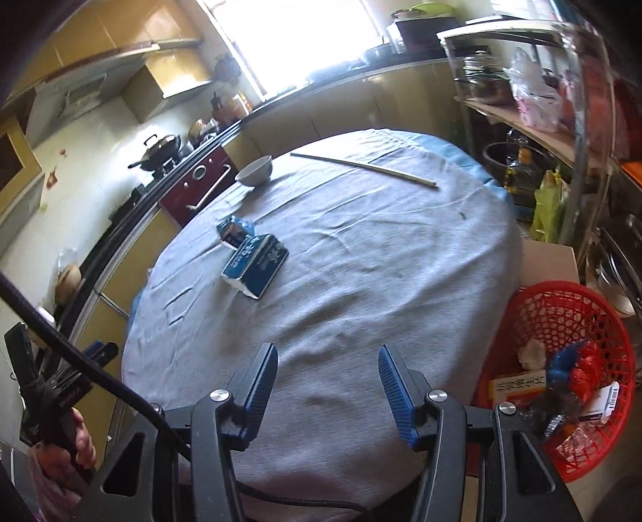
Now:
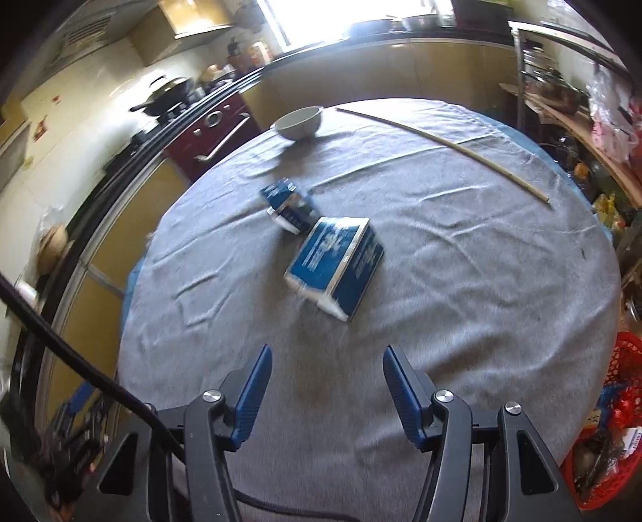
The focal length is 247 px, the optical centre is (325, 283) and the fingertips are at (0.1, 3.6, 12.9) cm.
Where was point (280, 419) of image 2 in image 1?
[210, 370]
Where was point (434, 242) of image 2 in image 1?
[322, 239]
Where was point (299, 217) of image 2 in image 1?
[238, 240]
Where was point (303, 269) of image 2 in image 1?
[230, 270]
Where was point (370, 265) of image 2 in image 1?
[275, 262]
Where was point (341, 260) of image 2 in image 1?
[250, 260]
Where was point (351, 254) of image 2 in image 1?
[256, 255]
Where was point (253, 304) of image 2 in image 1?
[209, 300]
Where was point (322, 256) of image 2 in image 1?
[240, 260]
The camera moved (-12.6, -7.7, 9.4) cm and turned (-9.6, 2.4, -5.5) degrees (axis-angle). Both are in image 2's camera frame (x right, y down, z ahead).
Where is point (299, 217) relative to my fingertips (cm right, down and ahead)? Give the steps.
Same point in image 1: (238, 240)
Lens distortion: too large to triangulate
Estimated depth ~ 29.1 cm
Right of the camera ~ -3.1 cm
Down from the camera ~ -8.0 cm
Offset = (right, down, depth) - fingertips = (-3.1, -8.0, 29.1) - (0.1, 3.6, 12.9) = (-3.2, -11.6, 16.2) cm
Would closing now pinch that exact spot? no
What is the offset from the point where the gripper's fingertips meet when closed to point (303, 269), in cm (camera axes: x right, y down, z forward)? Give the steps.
Same point in image 1: (230, 270)
Lens distortion: too large to triangulate
Estimated depth ~ 23.0 cm
Right of the camera = (x - centre x) * depth / focal length = (303 - 325) * 23.0 / 247 = -2.0 cm
Down from the camera = (y - centre y) * depth / focal length = (269 - 283) * 23.0 / 247 = -1.3 cm
Offset = (right, down, depth) - fingertips = (-2.0, -1.3, 23.0) - (0.1, 3.6, 12.9) = (-2.1, -4.9, 10.1) cm
Would closing now pinch that exact spot? no
